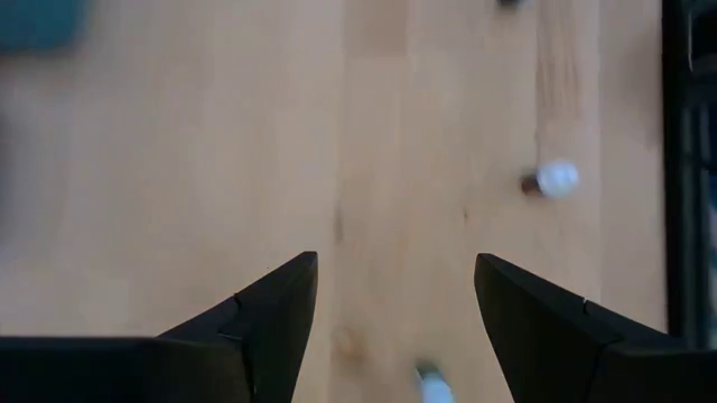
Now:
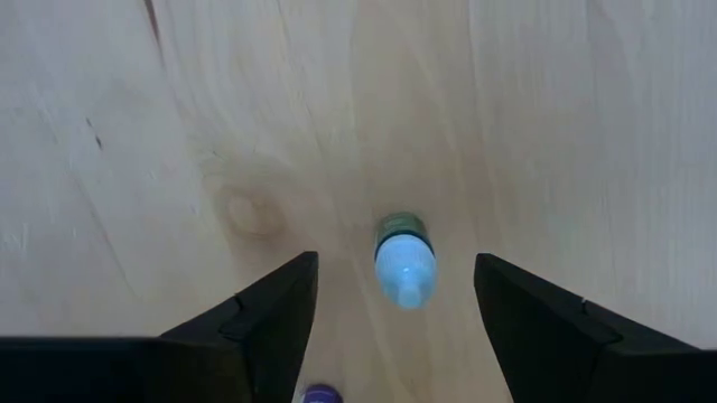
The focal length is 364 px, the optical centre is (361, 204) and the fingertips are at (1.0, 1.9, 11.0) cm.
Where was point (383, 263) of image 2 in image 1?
[426, 388]
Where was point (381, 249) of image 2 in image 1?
[424, 380]
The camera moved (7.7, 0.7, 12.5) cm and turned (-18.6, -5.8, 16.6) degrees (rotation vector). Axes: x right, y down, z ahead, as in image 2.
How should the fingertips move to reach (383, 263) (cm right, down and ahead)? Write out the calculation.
In image 1: (426, 388)
Lens distortion: small
Without the rotation = (426, 388) rotated by (18.6, 5.8, -16.6) degrees = (488, 232)
Parallax in x = 488 - 383 = 105 px
Pixels from centre = 488 - 361 = 127 px
Depth = (focal length * move right - pixels from centre * move ahead) / parallax = (364 * 7.7 - 127 * 12.5) / 105 = (2802.8 - 1587.5) / 105 = 1215.3 / 105 = 11.6 cm
Right of the camera = (x - centre x) * depth / focal length = (383 - 361) * 11.6 / 364 = 0.7 cm
Down from the camera = (y - centre y) * depth / focal length = (263 - 204) * 11.6 / 364 = 1.9 cm
Offset = (right, down, depth) - fingertips = (0.7, 1.9, 11.6) - (1.0, 1.9, 11.0) = (-0.3, 0.0, 0.6) cm
Is that point where the fingertips would close? maybe
